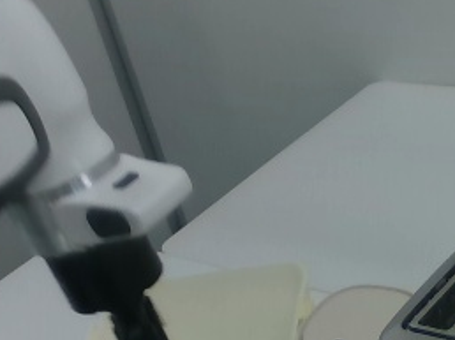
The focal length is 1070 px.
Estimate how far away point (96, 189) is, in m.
0.72
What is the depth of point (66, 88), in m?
0.72
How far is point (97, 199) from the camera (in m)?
0.72
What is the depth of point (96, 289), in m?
0.76
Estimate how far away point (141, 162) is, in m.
0.75
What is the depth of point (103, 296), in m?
0.77
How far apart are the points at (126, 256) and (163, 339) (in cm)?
7.2
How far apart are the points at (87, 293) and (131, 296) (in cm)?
3.1
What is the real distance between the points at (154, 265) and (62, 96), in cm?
14.2
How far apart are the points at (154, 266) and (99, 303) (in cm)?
4.8
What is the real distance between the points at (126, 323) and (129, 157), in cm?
11.9
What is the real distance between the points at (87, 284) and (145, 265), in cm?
4.4
